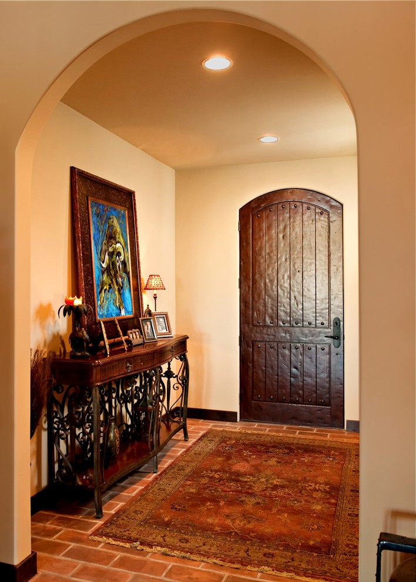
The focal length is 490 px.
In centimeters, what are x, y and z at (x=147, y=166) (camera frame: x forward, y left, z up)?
(495, 62, 126)

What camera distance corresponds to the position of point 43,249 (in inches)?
133

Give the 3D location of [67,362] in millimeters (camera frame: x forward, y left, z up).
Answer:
(3145, 904, -461)

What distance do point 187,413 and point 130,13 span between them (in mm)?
3987

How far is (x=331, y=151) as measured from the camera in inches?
191

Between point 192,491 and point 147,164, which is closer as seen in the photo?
point 192,491

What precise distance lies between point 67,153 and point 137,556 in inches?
108

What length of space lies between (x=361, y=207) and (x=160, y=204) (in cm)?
369

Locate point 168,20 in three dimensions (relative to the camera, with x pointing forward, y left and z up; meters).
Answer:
(2.15, 0.17, 1.19)

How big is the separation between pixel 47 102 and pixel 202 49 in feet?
3.20

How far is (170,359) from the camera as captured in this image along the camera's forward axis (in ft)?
13.9

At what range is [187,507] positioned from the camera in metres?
3.21

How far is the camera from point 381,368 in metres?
1.80

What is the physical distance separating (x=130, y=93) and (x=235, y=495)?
291cm

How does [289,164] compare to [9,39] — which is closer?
[9,39]

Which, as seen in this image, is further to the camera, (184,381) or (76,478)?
(184,381)

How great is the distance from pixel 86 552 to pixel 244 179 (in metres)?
3.94

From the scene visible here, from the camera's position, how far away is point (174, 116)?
3893 millimetres

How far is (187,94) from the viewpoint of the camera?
11.3ft

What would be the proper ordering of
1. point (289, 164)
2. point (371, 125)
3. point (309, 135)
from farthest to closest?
point (289, 164)
point (309, 135)
point (371, 125)

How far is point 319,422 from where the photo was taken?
5133mm

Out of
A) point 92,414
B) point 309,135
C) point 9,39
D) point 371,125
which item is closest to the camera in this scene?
point 371,125

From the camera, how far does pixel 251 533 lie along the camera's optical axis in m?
2.88
